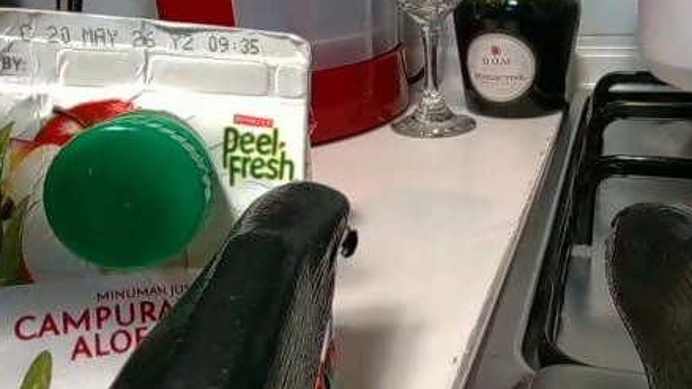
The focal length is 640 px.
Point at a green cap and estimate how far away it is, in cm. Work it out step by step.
Position in the image: (130, 186)
Opposite edges: (97, 126), (165, 263)
Size in pixels = √((165 − 97)² + (263 − 126)²) = 153 px
Real size ≈ 2.8 cm
Depth = focal length × real size ÷ size in pixels = 640 × 2.8 ÷ 153 = 11.7 cm
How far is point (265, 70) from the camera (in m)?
0.136
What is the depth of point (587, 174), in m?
0.333
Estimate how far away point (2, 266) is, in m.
0.120
